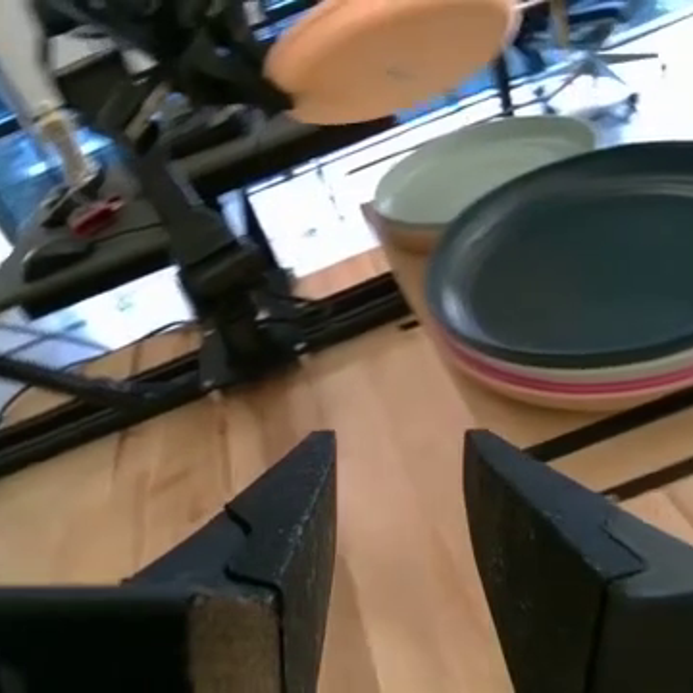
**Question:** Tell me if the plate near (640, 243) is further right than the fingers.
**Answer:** Yep.

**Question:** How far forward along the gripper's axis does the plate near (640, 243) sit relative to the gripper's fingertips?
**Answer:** 25.6 cm.

